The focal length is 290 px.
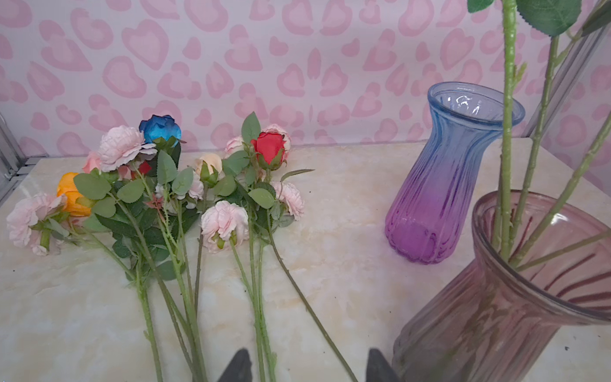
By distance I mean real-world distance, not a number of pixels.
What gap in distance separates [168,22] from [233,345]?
493 millimetres

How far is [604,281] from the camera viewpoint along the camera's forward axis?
0.597ft

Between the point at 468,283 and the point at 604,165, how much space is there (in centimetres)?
69.7

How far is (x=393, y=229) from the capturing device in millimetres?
436

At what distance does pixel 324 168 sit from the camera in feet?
1.970

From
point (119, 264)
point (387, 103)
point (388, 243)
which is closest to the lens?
point (119, 264)

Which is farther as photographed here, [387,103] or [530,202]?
[387,103]

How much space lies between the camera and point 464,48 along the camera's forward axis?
0.628m

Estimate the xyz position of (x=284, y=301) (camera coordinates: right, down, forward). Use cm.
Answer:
(-2.7, 13.4, 37.5)

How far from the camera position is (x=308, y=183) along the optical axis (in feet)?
1.831

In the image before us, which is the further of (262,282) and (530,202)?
(262,282)

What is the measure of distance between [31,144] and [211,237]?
0.469m

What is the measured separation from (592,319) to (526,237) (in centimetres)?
8.0

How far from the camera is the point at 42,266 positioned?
15.44 inches

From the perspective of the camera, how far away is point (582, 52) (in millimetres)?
657

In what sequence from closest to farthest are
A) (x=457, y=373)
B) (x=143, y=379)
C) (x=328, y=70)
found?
(x=457, y=373) < (x=143, y=379) < (x=328, y=70)

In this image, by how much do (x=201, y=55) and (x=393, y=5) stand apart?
36.9 centimetres

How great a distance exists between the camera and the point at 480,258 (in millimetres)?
186

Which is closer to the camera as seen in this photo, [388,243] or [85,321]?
[85,321]

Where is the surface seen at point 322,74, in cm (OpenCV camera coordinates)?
(3.5, -22.2, 60.6)

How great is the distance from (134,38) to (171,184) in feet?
0.861

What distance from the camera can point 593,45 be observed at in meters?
0.645

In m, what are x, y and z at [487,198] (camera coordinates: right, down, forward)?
(0.130, 0.005, 0.208)
